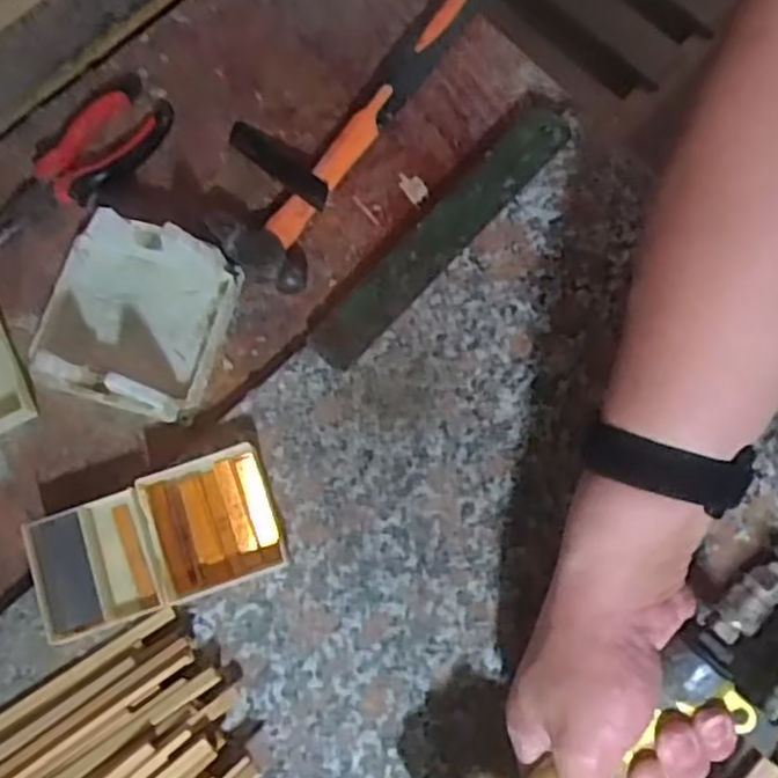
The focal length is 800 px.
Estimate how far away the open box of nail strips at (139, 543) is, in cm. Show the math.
Edges: (33, 585), (274, 502)
Physical span ~ 14.7 cm
Span in pixels = sqrt((274 - 33)**2 + (585 - 502)**2) = 255 px
Depth = focal length * physical span / span in pixels = 800 * 14.7 / 255 = 46.1 cm
